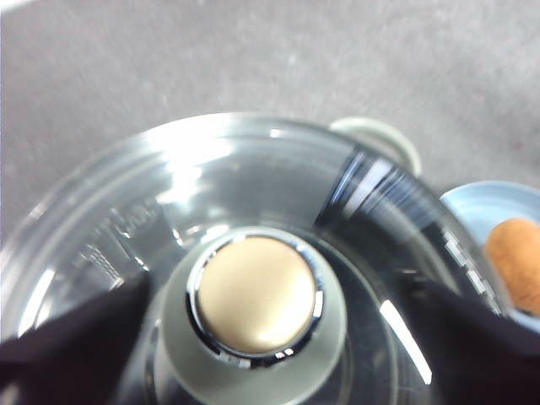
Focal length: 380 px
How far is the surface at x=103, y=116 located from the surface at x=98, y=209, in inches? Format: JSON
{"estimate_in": 9.3}
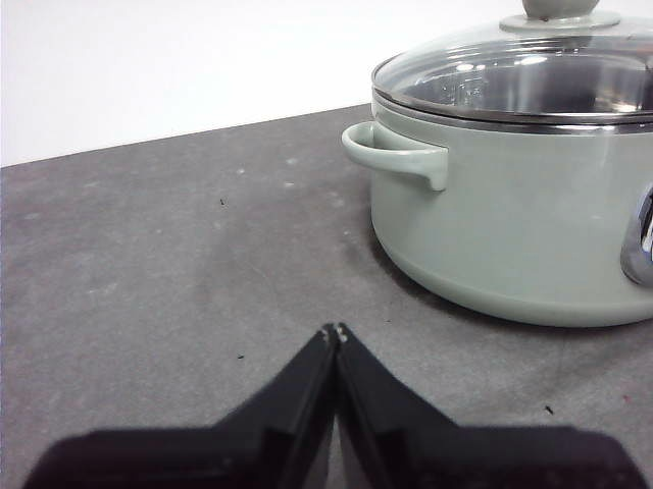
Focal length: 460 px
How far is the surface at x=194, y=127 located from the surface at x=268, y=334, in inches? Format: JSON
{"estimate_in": 20.9}
